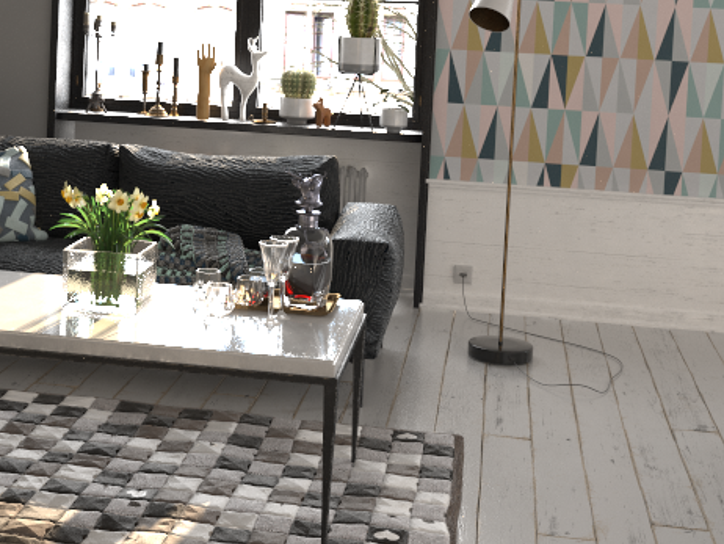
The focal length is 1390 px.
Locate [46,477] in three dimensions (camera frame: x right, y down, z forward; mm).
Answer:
(-902, 580, 4032)

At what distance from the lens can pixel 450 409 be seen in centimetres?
499

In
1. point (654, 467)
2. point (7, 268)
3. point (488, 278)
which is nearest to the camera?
point (654, 467)

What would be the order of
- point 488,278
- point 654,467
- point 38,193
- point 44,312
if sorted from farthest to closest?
point 488,278 > point 38,193 > point 654,467 > point 44,312

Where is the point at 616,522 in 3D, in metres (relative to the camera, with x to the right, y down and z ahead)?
(0.70, 0.68, 4.06)

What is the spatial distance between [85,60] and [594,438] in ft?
10.7

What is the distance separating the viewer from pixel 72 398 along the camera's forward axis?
4741 millimetres

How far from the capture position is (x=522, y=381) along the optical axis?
5.41 meters

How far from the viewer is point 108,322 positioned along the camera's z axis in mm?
3810

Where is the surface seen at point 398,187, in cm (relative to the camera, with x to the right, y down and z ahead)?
(18, -41, 674)

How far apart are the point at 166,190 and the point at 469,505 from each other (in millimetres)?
1911

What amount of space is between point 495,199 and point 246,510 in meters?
2.85

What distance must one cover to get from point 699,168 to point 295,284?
2.83 m

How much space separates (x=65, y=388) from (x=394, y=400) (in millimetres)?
1164

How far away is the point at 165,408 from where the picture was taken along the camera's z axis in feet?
15.5

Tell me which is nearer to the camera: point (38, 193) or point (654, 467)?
point (654, 467)

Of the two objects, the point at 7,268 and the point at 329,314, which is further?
the point at 7,268

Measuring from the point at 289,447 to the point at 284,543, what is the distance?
754mm

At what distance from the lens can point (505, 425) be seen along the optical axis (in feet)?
16.0

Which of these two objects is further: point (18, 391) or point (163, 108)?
point (163, 108)

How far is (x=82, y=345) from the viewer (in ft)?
11.9

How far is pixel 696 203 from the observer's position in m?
6.30

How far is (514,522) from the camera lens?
400 centimetres
